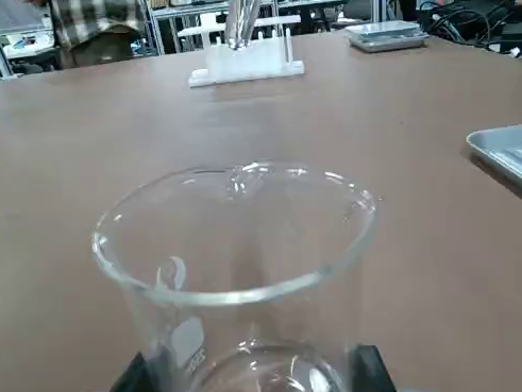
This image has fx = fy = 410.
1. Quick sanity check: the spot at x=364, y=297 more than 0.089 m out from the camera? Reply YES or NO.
YES.
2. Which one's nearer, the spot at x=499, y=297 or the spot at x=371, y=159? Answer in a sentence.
In the depth comparison of the spot at x=499, y=297 and the spot at x=371, y=159, the closer one is the spot at x=499, y=297.
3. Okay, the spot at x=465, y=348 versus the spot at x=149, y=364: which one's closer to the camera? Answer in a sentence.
The nearer to the camera, of the spot at x=465, y=348 and the spot at x=149, y=364, is the spot at x=149, y=364.
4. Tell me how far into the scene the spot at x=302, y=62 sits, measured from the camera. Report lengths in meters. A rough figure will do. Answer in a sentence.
From the viewpoint of this photo, the spot at x=302, y=62 is 0.90 m away.
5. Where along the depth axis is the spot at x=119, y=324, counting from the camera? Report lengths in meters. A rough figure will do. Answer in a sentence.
The spot at x=119, y=324 has a depth from the camera of 0.23 m.
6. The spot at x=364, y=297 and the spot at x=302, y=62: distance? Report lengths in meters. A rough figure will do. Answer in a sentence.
The distance from the spot at x=364, y=297 to the spot at x=302, y=62 is 0.77 m.
